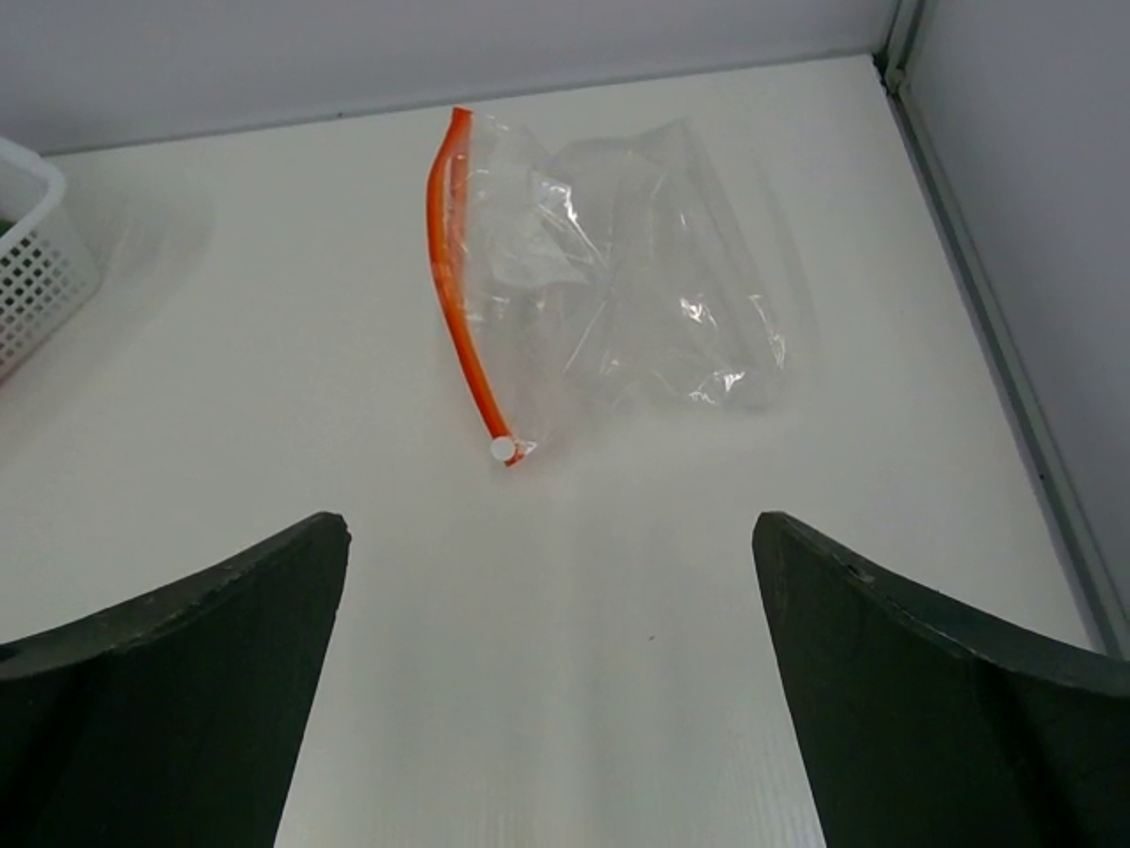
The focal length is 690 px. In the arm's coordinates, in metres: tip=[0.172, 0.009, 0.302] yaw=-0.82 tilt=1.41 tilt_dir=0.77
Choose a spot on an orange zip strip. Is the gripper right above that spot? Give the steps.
Orange zip strip: pixel (449, 168)
Where the gripper would land: (618, 721)
Offset right in the image ~ -0.085 m
Offset up in the image ~ 0.303 m
Image right, in the arm's axes = (cos(yaw), sin(yaw)) = (cos(-0.82), sin(-0.82)) = (0.682, -0.731)
Image up, in the arm's axes = (-sin(yaw), cos(yaw)) = (0.731, 0.682)
Move = offset right * image right + offset up * image up = -0.085 * (0.682, -0.731) + 0.303 * (0.731, 0.682) = (0.164, 0.269) m
New position = tip + move = (0.172, 0.009) + (0.164, 0.269) = (0.336, 0.278) m
Length of the move = sqrt(0.164**2 + 0.269**2) = 0.315 m
Lined up (within 0.02 m)? 0.315 >= 0.02, so no
